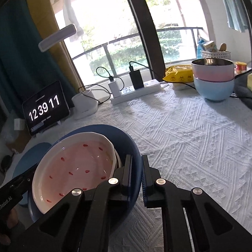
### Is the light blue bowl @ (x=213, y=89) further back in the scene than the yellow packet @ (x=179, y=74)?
No.

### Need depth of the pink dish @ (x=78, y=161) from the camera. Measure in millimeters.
162 mm.

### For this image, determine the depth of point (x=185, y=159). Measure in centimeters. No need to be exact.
17 cm.

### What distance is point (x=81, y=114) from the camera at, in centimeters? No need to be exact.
43 cm.

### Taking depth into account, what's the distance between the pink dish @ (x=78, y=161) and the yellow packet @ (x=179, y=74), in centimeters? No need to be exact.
36 cm.

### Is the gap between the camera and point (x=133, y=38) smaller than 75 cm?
No.

